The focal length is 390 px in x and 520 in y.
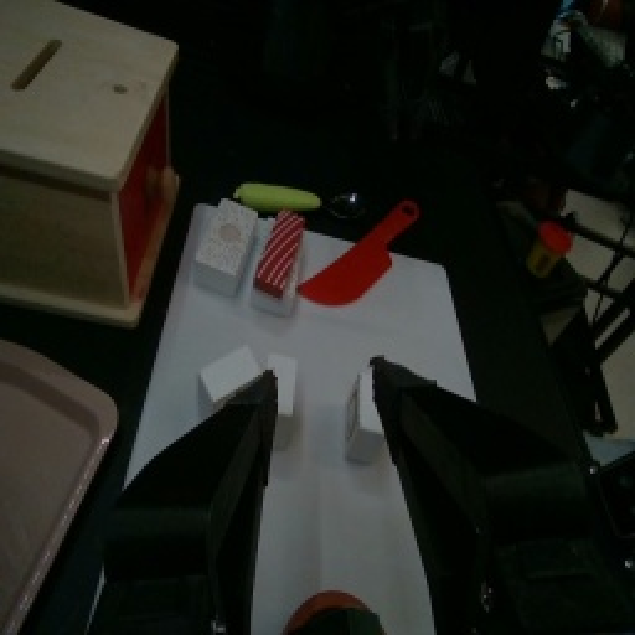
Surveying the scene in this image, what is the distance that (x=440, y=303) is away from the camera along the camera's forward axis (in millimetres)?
395

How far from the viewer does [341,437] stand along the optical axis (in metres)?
0.292

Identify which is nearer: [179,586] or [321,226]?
[179,586]

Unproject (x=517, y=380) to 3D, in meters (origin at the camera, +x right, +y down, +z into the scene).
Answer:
(0.190, 0.043, 0.371)

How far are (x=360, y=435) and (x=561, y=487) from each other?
0.190 m

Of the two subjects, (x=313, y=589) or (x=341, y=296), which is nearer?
(x=313, y=589)

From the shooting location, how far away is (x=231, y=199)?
399 mm

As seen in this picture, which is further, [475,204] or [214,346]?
[475,204]

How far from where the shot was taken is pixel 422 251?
0.434 metres

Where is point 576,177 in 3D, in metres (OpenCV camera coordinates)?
(0.432, -0.180, 0.644)

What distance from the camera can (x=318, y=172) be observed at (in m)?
0.460

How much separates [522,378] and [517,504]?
0.343 metres

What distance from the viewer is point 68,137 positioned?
0.226 metres

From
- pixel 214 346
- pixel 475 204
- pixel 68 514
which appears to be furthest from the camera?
pixel 475 204

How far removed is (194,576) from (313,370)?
24.7 cm

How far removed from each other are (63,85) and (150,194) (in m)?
0.075

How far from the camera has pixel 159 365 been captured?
0.934ft

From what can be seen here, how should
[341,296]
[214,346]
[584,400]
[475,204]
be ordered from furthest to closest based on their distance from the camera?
[584,400] → [475,204] → [341,296] → [214,346]

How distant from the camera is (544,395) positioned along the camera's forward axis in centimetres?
37.0

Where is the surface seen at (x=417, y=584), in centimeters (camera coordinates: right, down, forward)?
(6.5, 12.9, 25.3)

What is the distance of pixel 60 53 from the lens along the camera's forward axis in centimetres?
26.5

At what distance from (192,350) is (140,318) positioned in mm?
46

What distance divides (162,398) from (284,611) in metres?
0.133
